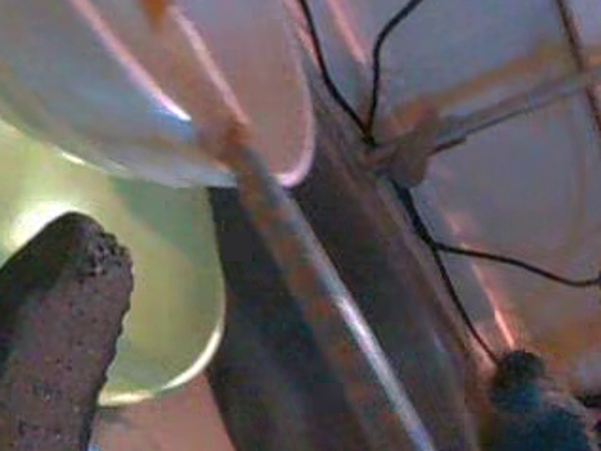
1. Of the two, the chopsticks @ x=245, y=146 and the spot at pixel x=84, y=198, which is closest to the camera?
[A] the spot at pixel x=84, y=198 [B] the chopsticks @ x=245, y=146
B
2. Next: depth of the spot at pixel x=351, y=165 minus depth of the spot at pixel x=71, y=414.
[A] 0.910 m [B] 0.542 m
B
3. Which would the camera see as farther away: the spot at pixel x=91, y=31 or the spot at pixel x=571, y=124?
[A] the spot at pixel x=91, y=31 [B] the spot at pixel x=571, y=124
B
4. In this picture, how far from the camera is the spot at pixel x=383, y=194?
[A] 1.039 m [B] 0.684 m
B
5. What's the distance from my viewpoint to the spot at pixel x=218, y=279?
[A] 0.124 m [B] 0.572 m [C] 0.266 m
C
